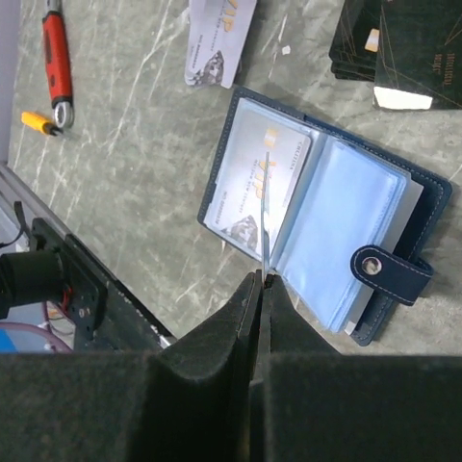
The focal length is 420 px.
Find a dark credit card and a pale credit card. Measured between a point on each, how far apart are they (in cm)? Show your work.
Dark credit card: pixel (429, 67), depth ≈ 21.2 cm
Pale credit card: pixel (259, 135), depth ≈ 26.9 cm
Offset in the image plane ≈ 9.2 cm
Depth offset = 26.9 - 21.2 = 5.7 cm
Distance = √(offset in the image plane² + depth offset²) = √(9.2² + 5.7²) = 10.8 cm
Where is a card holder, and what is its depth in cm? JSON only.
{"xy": [393, 273], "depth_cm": 20.7}
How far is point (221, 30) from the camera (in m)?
0.301
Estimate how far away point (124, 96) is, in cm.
41.3
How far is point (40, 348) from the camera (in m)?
0.573
